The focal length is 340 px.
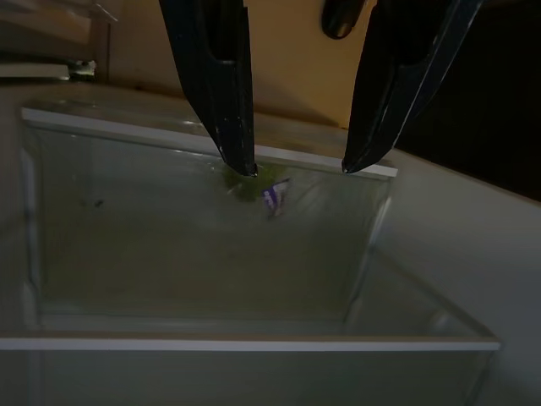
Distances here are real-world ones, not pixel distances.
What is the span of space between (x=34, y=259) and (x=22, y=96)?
0.624 ft

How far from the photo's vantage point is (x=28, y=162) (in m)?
0.370

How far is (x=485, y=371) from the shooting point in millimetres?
307

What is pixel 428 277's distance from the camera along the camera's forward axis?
390 mm

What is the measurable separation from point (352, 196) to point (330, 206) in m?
0.037

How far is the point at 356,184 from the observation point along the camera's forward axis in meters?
0.486

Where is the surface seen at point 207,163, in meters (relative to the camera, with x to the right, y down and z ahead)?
(-0.081, -0.060, 0.438)

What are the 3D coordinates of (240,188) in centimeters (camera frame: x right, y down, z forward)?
(-4.0, -3.0, 47.2)

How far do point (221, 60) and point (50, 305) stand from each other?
49.3cm

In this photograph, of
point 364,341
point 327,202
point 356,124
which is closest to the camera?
point 356,124

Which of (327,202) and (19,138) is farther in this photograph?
(327,202)

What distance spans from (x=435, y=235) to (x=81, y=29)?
1.881ft

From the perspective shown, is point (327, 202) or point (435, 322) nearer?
point (435, 322)

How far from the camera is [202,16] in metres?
0.064

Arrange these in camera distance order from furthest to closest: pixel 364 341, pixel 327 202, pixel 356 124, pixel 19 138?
pixel 327 202 → pixel 19 138 → pixel 364 341 → pixel 356 124

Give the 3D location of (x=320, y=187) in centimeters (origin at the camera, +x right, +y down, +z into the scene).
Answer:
(7.4, -3.2, 48.4)

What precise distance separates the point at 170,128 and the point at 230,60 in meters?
0.355

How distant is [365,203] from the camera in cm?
49.9

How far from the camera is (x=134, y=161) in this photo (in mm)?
411

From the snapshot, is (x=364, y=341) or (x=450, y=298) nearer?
(x=364, y=341)

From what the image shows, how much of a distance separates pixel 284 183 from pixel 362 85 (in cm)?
39.0

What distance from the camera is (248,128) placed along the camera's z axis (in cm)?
8.6

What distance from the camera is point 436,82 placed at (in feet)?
0.233
